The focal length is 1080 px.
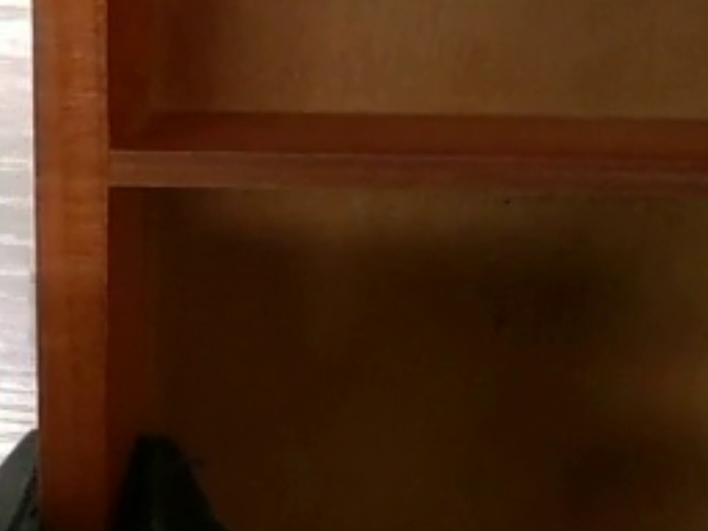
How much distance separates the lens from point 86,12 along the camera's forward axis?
10.1 cm

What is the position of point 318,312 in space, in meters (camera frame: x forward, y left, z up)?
(0.150, 0.005, -0.006)

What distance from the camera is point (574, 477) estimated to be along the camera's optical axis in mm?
159

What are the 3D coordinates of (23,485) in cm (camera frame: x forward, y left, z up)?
(11.4, 3.6, -2.4)

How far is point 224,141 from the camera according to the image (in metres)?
0.115

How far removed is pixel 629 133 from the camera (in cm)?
13.4

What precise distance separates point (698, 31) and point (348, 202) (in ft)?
0.159

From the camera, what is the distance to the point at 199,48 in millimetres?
141

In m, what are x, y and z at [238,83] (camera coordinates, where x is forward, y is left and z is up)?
(0.143, 0.015, 0.024)

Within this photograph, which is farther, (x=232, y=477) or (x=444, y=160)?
(x=232, y=477)

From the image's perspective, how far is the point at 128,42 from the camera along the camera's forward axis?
0.382ft

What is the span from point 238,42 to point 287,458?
0.190 ft

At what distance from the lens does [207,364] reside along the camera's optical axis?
15.0 centimetres

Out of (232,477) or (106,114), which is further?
(232,477)

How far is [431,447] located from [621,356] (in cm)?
2.8

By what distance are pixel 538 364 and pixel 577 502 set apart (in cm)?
2.2

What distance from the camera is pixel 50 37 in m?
0.101

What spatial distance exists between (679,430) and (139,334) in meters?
0.077

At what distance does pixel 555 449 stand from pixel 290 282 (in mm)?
44

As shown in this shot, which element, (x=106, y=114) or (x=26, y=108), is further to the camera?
(x=26, y=108)

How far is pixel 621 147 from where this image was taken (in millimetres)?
123
